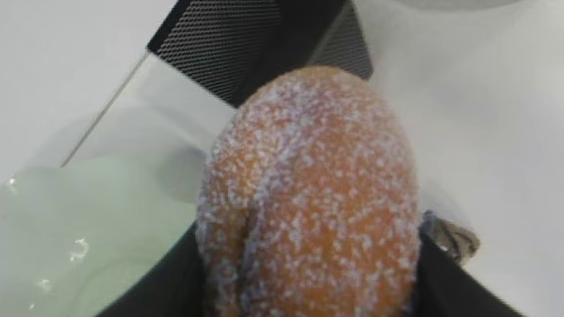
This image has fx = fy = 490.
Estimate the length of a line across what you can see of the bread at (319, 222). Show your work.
Physical span ≈ 4.3 cm
Endpoints: (197, 222), (417, 222)
Span in pixels = 417 − 197 = 220 px
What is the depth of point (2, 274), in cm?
31.7
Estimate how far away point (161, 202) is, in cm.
29.8
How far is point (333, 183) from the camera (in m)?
0.084
